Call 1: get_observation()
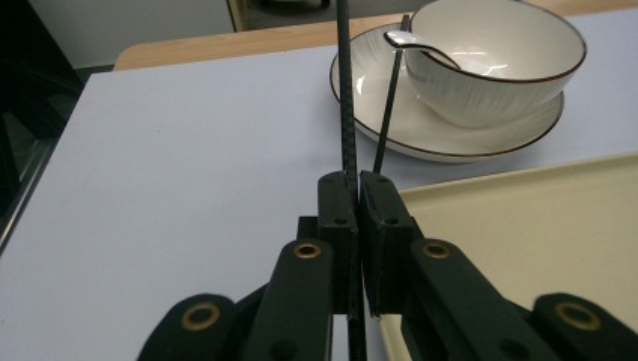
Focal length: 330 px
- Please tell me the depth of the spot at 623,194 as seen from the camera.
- around 22.0 cm
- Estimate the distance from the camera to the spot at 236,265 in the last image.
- around 20.2 cm
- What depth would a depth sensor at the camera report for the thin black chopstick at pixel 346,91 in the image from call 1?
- around 12.7 cm
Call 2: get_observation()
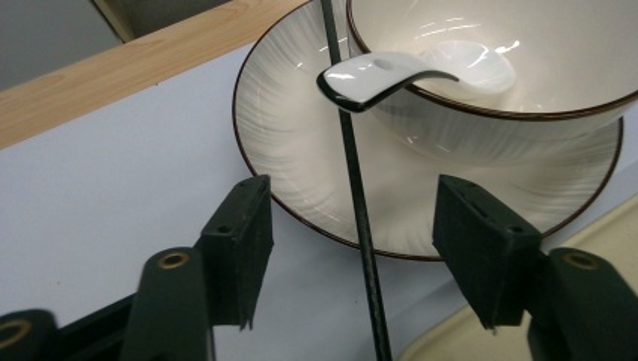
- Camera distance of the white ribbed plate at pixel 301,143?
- around 17.8 cm
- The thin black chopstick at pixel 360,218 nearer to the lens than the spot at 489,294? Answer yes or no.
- no
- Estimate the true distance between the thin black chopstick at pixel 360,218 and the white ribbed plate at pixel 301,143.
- around 6.8 cm
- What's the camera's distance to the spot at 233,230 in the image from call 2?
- around 7.2 cm
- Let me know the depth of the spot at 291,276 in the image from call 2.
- around 15.1 cm
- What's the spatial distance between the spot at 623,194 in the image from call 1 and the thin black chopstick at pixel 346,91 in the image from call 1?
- around 22.1 cm
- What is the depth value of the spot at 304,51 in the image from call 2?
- around 20.1 cm
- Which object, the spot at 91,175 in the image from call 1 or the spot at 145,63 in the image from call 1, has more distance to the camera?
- the spot at 145,63 in the image from call 1
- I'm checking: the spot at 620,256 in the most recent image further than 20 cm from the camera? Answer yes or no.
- no
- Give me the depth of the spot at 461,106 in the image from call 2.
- around 10.0 cm
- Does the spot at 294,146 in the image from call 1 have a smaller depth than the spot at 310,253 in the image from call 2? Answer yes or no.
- no
